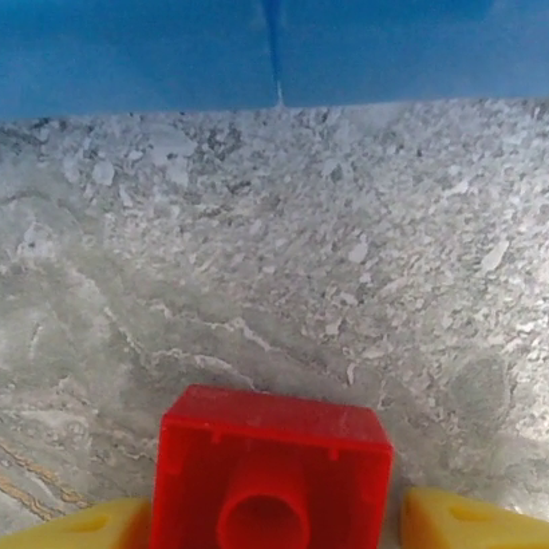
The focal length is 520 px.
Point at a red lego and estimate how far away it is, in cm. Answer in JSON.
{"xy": [271, 494], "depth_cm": 7.0}
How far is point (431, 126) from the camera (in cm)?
8.6
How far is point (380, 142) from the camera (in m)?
0.09
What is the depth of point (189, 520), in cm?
8.0
